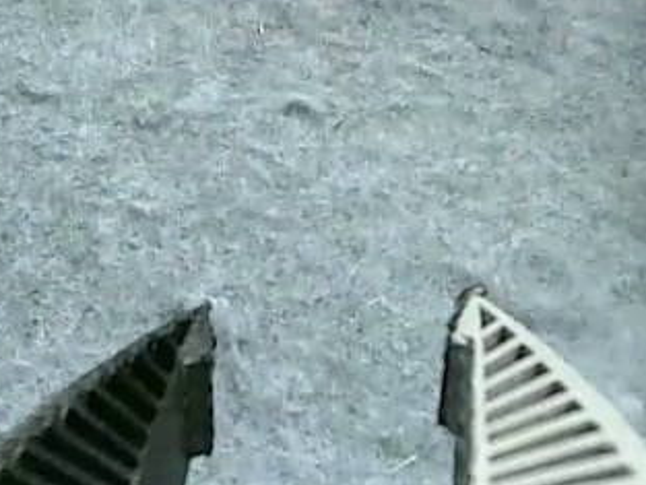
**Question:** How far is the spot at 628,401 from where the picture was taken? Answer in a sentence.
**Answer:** The depth is 183 millimetres.

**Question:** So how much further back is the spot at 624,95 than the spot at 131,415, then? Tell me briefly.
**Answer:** About 98 millimetres further away.

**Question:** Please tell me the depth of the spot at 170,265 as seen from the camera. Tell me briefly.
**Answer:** Somewhere near 194 millimetres.

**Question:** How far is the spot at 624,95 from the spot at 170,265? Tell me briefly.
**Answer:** Estimated: 105 millimetres.

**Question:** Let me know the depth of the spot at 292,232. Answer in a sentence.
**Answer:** I'd say 196 millimetres.

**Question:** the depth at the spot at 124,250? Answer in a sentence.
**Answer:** Its depth is about 195 millimetres.

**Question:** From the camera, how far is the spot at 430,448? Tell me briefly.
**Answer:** Roughly 180 millimetres from the viewpoint.

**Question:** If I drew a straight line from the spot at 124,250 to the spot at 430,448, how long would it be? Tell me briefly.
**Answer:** Best guess: 74 millimetres.

